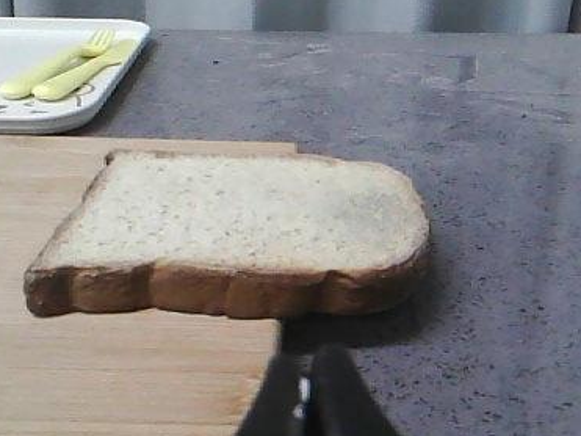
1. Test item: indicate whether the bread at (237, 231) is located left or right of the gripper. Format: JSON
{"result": "left"}
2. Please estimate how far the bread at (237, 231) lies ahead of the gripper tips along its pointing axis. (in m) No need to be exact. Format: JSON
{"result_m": 0.16}
